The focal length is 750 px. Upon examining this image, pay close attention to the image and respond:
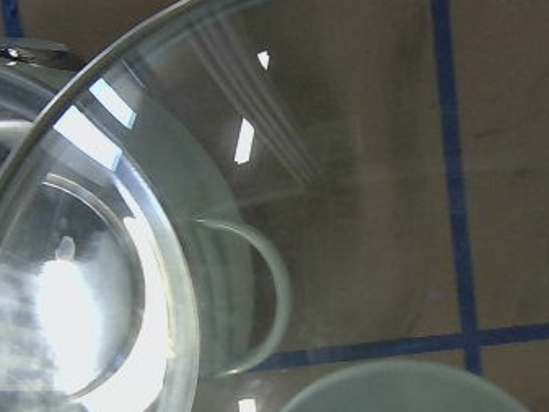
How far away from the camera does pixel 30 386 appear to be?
224 millimetres

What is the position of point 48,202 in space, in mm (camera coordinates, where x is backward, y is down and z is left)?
(-214, -1, 62)

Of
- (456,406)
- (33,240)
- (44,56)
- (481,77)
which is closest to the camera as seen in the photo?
(456,406)

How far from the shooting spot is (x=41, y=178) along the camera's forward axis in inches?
8.22

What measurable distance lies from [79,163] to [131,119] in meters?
0.02

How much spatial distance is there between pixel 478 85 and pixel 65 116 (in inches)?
9.25

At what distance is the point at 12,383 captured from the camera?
219mm

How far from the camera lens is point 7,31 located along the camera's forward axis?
45.7cm

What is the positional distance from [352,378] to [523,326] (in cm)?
30.8

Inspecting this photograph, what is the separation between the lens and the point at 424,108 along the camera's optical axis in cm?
37.3

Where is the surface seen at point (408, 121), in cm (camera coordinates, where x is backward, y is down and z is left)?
(-36.9, -4.2, -6.6)

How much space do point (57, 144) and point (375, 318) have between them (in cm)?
22.1

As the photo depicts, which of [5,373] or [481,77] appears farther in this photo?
[481,77]

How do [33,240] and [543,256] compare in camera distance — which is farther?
[543,256]

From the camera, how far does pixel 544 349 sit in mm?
427

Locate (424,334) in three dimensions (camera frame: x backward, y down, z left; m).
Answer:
(-0.427, 0.074, -0.087)

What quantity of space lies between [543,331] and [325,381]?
31.3 cm

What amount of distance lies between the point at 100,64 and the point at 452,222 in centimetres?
24.8

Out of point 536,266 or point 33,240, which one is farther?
point 536,266

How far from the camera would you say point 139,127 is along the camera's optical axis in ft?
0.69

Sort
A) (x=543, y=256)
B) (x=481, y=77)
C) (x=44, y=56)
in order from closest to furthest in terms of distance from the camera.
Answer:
(x=44, y=56) < (x=481, y=77) < (x=543, y=256)

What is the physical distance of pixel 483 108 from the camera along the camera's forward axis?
0.38 meters

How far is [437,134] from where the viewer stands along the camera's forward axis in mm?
375
